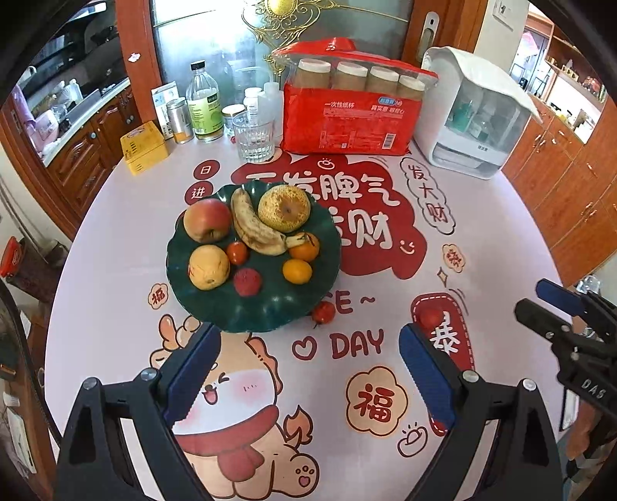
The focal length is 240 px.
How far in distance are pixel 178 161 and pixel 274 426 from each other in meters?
0.519

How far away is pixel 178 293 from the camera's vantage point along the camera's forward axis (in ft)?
0.872

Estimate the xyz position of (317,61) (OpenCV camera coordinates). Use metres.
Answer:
(0.018, -0.333, 0.292)

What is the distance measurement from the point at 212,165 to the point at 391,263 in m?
0.383

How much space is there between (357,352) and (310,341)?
0.059 metres

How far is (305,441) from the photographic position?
0.213m

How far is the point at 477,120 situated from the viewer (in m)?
0.360

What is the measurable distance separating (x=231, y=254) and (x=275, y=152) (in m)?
0.273

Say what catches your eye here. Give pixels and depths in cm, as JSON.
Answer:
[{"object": "big speckled yellow fruit", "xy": [284, 208], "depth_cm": 30.1}, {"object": "yellow box", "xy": [143, 146], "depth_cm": 39.3}, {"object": "dark green plate", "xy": [231, 312], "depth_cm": 27.2}, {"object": "spotted banana", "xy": [250, 227], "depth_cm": 29.8}, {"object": "apple", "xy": [207, 220], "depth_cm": 28.5}, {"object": "white cup holder", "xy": [474, 116], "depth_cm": 35.8}]

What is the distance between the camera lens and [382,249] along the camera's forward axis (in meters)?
0.348

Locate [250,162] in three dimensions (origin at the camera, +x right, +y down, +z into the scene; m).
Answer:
(-0.112, -0.195, 0.430)

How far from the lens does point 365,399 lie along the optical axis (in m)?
0.241

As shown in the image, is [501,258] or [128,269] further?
[501,258]

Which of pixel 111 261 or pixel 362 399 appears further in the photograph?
pixel 111 261

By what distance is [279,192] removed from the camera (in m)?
0.302

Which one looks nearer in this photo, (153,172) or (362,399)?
(362,399)

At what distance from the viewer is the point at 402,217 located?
0.384m

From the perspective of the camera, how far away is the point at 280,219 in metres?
0.303
